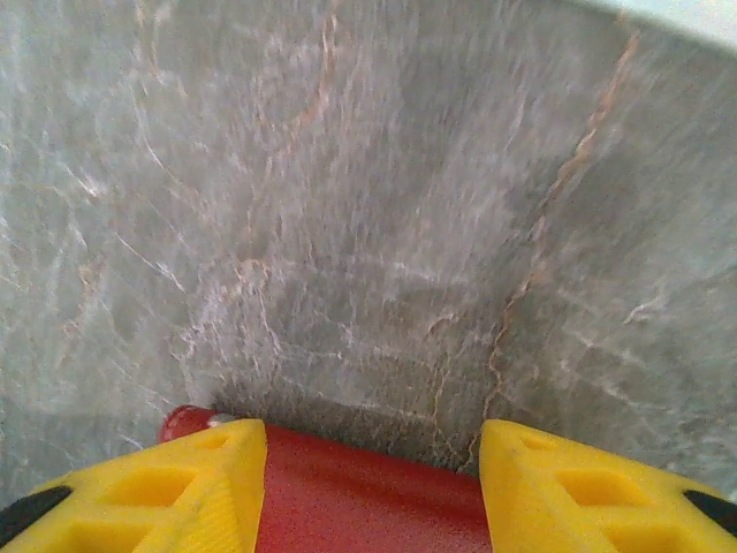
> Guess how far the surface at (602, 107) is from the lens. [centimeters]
I'd estimate 8.6 centimeters.
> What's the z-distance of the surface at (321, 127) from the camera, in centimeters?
About 11.0 centimeters from the camera.
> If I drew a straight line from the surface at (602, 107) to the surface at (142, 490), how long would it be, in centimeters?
I'd say 10.6 centimeters.
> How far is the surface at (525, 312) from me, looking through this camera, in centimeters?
Looks like 9.7 centimeters.
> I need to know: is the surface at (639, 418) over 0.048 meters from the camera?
Yes
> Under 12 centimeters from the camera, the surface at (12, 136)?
No
